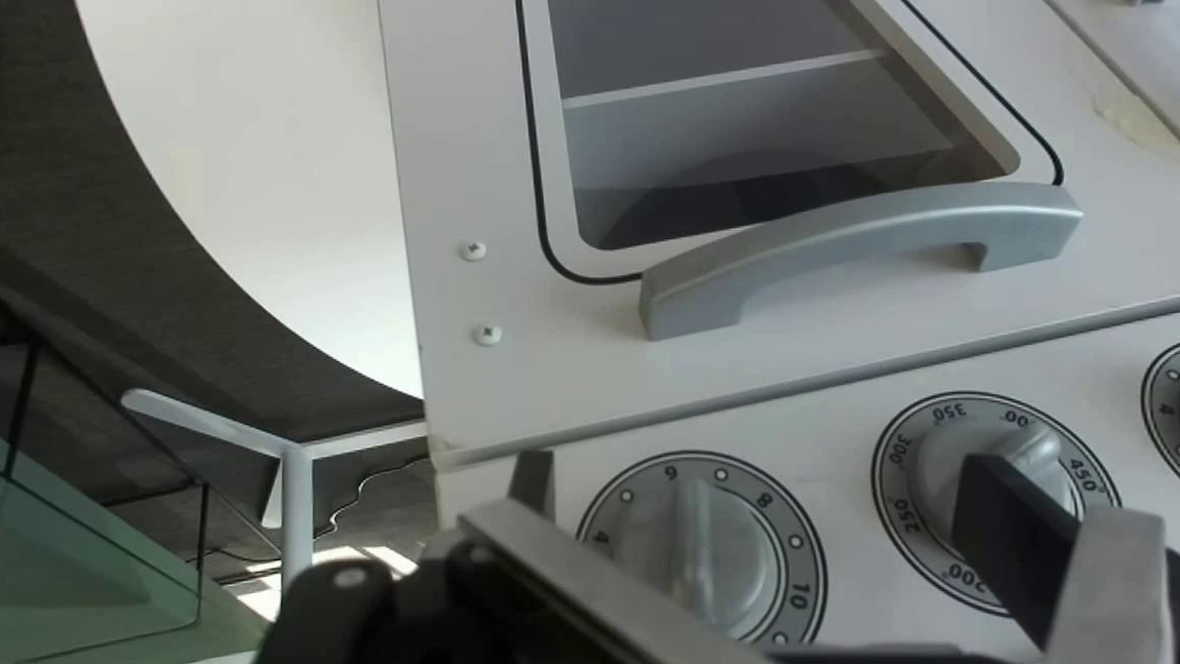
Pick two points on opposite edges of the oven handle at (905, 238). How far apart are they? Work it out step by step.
True size ≈ 12.4 cm
Edge pixels: (640, 294), (1076, 203)
Apparent size = √((1076 − 640)² + (294 − 203)²) = 445 px
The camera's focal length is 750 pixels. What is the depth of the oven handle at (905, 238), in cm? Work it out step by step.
Distance = focal length × true size / apparent size = 750 × 12.4 / 445 = 20.9 cm
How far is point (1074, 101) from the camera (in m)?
0.26
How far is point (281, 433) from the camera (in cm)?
213.3
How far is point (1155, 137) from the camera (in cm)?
25.2
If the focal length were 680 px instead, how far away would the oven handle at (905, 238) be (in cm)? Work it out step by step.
Distance = focal length × true size / apparent size = 680 × 12.4 / 445 = 18.9 cm
